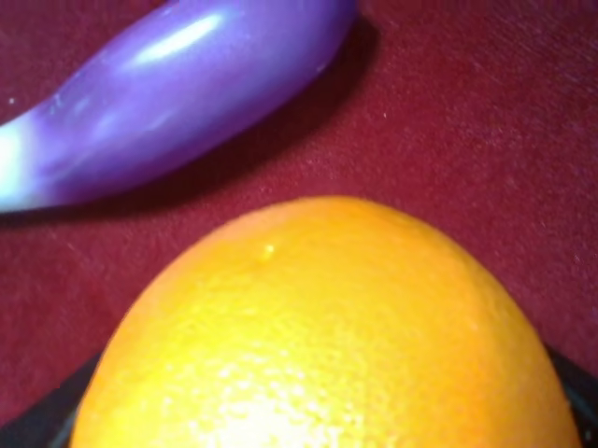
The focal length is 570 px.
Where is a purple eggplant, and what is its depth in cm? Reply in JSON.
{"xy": [178, 93], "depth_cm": 18.4}
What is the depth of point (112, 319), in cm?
23.7
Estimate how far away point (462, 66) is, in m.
0.21
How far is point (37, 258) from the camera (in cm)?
24.1
